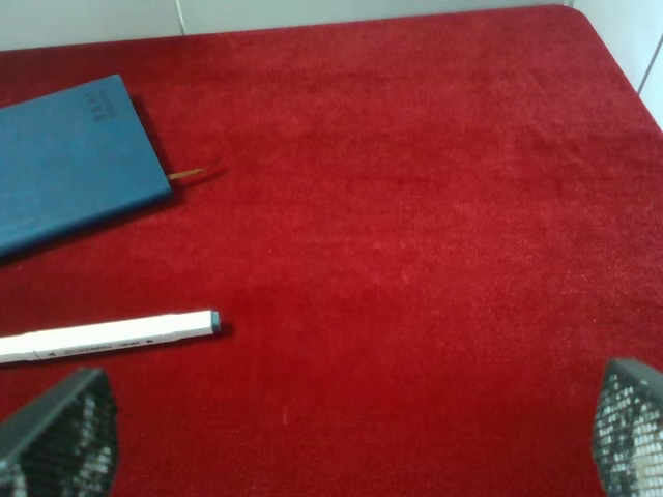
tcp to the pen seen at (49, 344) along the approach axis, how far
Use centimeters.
Around 25.0 cm forward.
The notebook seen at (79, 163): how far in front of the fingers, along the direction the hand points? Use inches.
About 15.6 in along the axis.
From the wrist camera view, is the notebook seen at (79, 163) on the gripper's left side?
yep
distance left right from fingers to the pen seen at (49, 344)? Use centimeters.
Just about 18.2 cm left.
